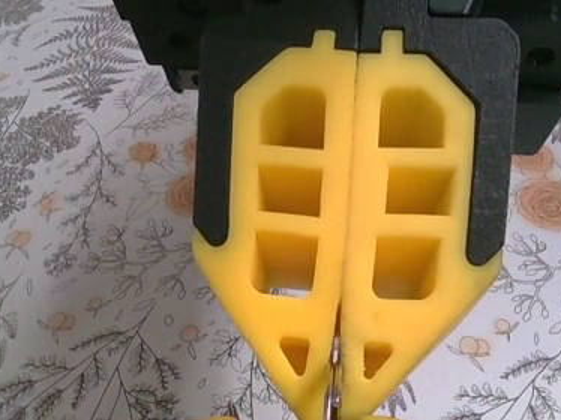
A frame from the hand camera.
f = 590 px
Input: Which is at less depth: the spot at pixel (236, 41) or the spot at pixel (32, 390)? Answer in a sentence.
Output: Between the spot at pixel (236, 41) and the spot at pixel (32, 390), the one that comes first in depth is the spot at pixel (236, 41).
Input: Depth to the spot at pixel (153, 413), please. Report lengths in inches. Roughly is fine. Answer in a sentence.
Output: From where the picture was taken, the spot at pixel (153, 413) is about 10 inches away.
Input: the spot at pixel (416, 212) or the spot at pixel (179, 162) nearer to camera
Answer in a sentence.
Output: Looking at the spot at pixel (416, 212) and the spot at pixel (179, 162), the camera sits closer to the spot at pixel (416, 212).
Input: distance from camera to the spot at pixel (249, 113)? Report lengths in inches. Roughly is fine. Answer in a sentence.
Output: From where the picture was taken, the spot at pixel (249, 113) is about 4 inches away.
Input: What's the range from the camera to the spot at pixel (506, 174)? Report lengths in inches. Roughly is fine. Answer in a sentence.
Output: The spot at pixel (506, 174) has a depth from the camera of 4 inches.
